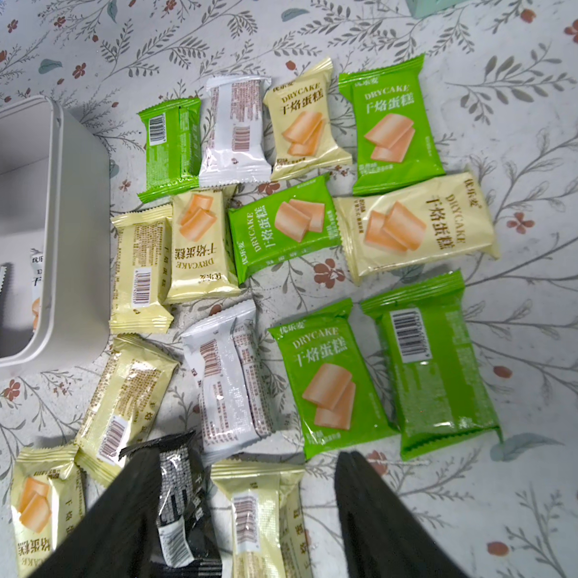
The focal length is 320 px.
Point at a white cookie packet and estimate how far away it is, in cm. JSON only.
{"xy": [234, 161], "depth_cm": 23.4}
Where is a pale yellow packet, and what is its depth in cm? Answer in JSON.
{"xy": [430, 221], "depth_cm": 18.8}
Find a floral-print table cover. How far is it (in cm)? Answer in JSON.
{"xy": [574, 95], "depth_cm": 19.6}
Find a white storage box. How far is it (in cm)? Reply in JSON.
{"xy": [25, 195], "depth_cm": 30.6}
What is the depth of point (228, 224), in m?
0.230
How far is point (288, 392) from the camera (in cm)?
20.4
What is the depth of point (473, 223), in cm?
17.9
